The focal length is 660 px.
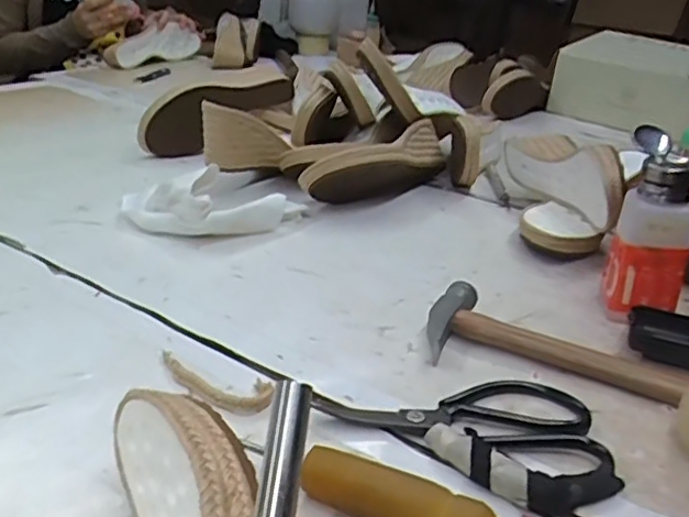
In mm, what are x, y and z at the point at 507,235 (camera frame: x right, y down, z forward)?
(177, -25, 713)

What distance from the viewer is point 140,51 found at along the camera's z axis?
53.01 inches

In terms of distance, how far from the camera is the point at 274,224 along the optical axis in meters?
0.68

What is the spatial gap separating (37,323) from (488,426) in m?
0.34

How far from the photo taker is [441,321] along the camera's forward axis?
0.51 meters

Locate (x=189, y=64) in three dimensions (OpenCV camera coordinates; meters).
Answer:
(-0.323, -0.405, 1.371)

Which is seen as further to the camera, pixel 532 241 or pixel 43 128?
pixel 43 128

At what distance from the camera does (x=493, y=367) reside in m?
0.49

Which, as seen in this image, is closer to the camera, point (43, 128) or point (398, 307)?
point (398, 307)

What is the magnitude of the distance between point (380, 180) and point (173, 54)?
0.83 m

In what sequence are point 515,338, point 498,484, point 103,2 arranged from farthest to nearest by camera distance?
point 103,2 > point 515,338 > point 498,484

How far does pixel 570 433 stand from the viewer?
1.353 feet

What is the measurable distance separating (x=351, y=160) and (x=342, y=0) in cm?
79.8

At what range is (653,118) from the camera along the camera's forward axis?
1.15 meters

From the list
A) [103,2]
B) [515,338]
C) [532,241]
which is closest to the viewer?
[515,338]

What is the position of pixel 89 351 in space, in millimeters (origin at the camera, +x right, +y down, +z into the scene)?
(-183, 67, 472)

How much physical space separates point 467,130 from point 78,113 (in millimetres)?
612

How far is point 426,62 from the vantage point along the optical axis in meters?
1.24

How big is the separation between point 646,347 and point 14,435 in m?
0.45

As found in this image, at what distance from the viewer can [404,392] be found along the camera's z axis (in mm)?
454

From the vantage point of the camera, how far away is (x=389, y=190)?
0.77 metres

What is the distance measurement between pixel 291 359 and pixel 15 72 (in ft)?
4.15

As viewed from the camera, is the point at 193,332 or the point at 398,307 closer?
the point at 193,332
